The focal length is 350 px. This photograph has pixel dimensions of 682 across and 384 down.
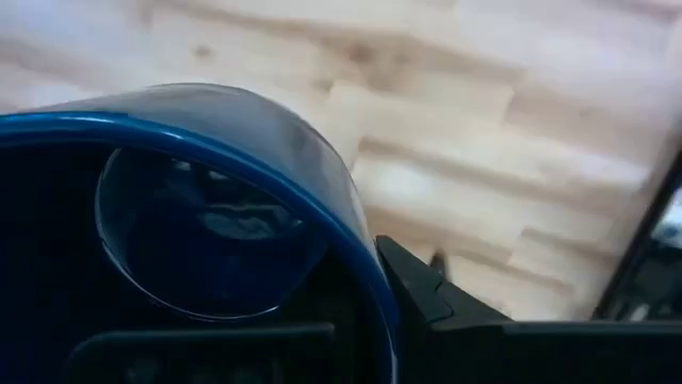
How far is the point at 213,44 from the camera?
382 mm

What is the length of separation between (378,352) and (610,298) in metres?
0.374

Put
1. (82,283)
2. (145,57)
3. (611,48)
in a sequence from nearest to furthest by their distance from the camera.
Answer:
(82,283) < (611,48) < (145,57)

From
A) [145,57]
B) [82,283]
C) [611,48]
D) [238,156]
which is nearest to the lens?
[238,156]

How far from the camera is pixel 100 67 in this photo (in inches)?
16.58

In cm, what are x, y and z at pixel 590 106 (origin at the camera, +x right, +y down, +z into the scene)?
(23.1, -7.8, 31.5)

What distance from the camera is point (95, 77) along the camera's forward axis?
1.396 feet

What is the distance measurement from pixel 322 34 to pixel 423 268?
329 mm

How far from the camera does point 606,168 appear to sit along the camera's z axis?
323 mm

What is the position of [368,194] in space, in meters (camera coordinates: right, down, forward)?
(0.032, 0.004, 0.379)

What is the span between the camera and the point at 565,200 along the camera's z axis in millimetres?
337

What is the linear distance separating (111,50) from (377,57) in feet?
1.053

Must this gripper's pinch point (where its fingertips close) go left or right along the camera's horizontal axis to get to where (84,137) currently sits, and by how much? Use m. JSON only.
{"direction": "left", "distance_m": 0.053}

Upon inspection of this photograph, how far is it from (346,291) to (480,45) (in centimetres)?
32.7

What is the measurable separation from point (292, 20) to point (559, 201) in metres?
0.324

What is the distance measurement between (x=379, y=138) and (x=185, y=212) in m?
0.252

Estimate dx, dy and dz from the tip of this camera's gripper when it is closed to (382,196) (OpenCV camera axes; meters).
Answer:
(0.036, -0.012, 0.267)

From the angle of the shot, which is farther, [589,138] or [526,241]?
[526,241]

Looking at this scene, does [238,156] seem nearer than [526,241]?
Yes

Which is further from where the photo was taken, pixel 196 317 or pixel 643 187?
pixel 643 187

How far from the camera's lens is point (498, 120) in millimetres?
335

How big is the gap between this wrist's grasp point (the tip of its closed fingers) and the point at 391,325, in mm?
38

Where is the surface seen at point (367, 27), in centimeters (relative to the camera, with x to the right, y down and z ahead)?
(2.8, -16.2, 34.4)

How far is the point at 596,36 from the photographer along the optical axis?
0.997 feet

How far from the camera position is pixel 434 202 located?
365mm

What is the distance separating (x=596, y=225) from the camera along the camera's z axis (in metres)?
0.335

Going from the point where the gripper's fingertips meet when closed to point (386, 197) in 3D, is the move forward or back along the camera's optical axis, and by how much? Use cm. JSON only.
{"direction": "forward", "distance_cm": 26.6}
